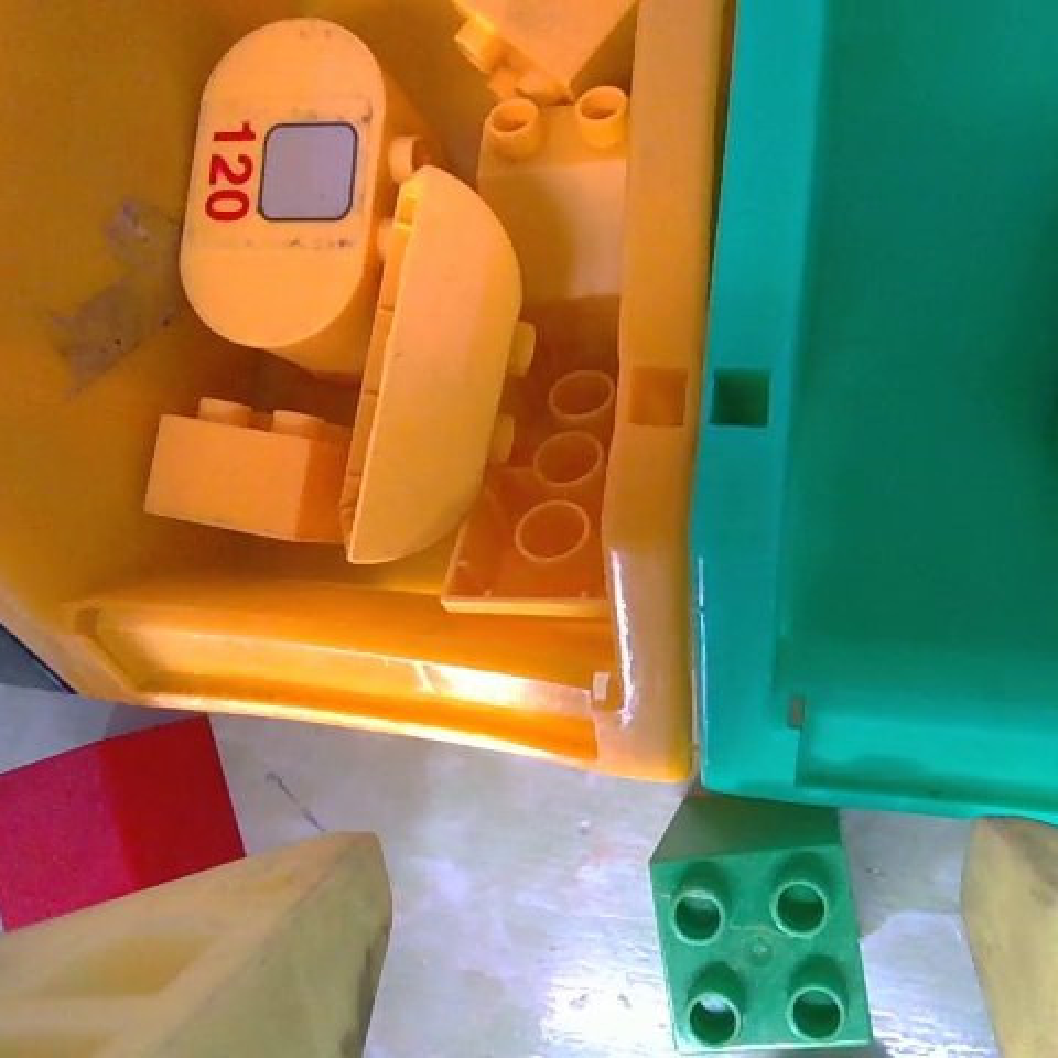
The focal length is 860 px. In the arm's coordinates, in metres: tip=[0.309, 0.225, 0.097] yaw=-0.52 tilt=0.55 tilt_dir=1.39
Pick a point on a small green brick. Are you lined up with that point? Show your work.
Small green brick: at (757, 946)
Where the gripper would land: (727, 782)
Offset right in the image ≈ 0.004 m
Offset up in the image ≈ -0.025 m
Image right, in the arm's axes = (cos(yaw), sin(yaw)) = (cos(-0.52), sin(-0.52)) = (0.868, -0.497)
Image up, in the arm's axes = (-sin(yaw), cos(yaw)) = (0.497, 0.868)
Move = offset right × image right + offset up × image up = 0.004 × (0.868, -0.497) + (-0.025) × (0.497, 0.868) = (-0.009, -0.024) m
New position = tip + move = (0.309, 0.225) + (-0.009, -0.024) = (0.300, 0.201) m
Length of the move = √((-0.009)² + (-0.024)²) = 0.026 m
Lined up (within 0.02 m)? 0.026 ≥ 0.02, so no
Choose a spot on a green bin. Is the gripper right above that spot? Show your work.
Green bin: at (940, 444)
Where the gripper would land: (727, 782)
Offset right in the image ≈ 0.039 m
Offset up in the image ≈ 0.058 m
Image right, in the arm's axes = (cos(yaw), sin(yaw)) = (cos(-0.52), sin(-0.52)) = (0.868, -0.497)
Image up, in the arm's axes = (-sin(yaw), cos(yaw)) = (0.497, 0.868)
Move = offset right × image right + offset up × image up = 0.039 × (0.868, -0.497) + 0.058 × (0.497, 0.868) = (0.063, 0.031) m
New position = tip + move = (0.309, 0.225) + (0.063, 0.031) = (0.372, 0.256) m
Length of the move = √(0.063² + 0.031²) = 0.070 m
Lined up (within 0.02 m)? 0.070 ≥ 0.02, so no
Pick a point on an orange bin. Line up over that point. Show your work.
Orange bin: at (662, 221)
Where the gripper would land: (727, 782)
Offset right in the image ≈ 0.000 m
Offset up in the image ≈ 0.074 m
Image right, in the arm's axes = (cos(yaw), sin(yaw)) = (cos(-0.52), sin(-0.52)) = (0.868, -0.497)
Image up, in the arm's axes = (-sin(yaw), cos(yaw)) = (0.497, 0.868)
Move = offset right × image right + offset up × image up = 0.000 × (0.868, -0.497) + 0.074 × (0.497, 0.868) = (0.037, 0.064) m
New position = tip + move = (0.309, 0.225) + (0.037, 0.064) = (0.346, 0.289) m
Length of the move = √(0.037² + 0.064²) = 0.074 m
Lined up before moving (within 0.02 m)? 0.074 ≥ 0.02, so no
